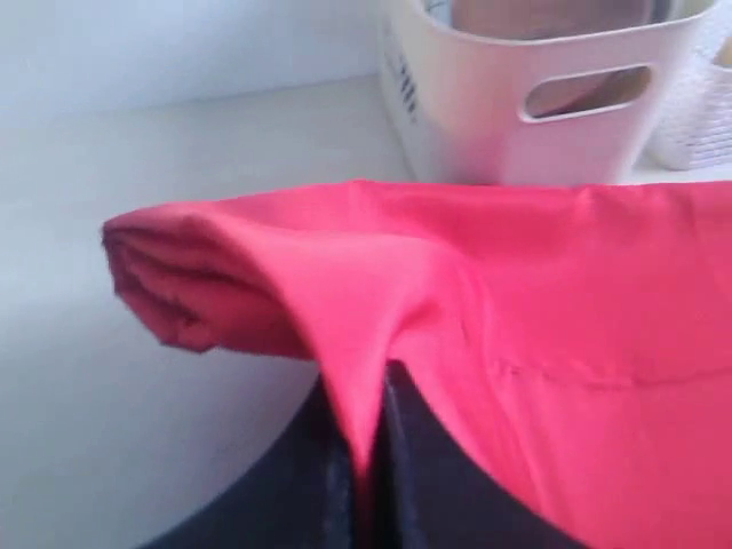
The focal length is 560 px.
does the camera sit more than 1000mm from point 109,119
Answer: no
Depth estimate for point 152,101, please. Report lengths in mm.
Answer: 526
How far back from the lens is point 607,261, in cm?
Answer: 34.6
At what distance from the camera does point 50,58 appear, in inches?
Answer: 18.8
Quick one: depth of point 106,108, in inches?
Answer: 20.6
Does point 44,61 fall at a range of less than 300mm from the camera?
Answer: no
